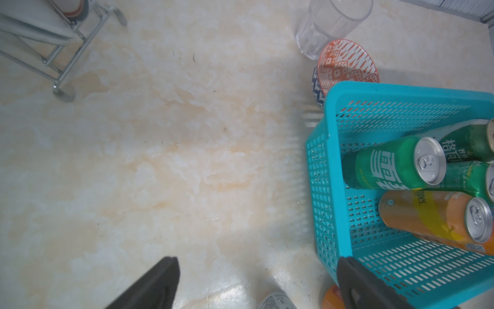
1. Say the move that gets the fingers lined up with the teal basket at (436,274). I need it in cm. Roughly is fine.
27cm right, 16cm down
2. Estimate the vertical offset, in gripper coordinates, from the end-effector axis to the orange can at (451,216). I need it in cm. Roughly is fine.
7cm down
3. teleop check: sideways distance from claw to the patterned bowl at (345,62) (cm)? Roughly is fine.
15cm right
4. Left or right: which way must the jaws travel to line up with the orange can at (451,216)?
right
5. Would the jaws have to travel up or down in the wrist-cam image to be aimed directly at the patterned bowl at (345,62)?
up
